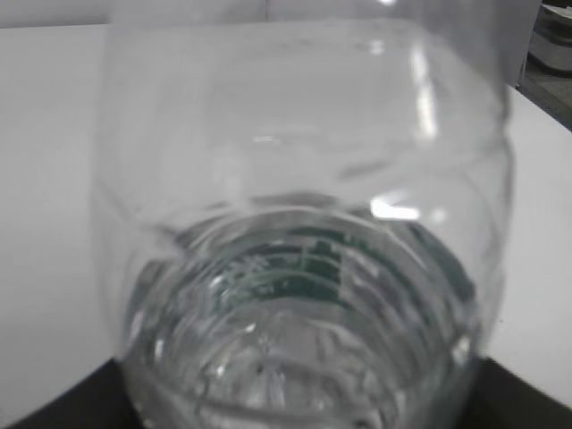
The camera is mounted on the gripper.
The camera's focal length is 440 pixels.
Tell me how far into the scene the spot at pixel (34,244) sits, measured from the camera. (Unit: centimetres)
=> 22.0 centimetres
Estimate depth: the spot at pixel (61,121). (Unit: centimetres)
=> 32.7 centimetres
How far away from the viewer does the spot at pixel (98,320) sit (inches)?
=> 7.2 inches
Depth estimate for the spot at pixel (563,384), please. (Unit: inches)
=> 6.2 inches
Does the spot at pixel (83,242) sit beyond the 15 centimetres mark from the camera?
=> yes
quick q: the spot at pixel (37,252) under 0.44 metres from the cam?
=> yes
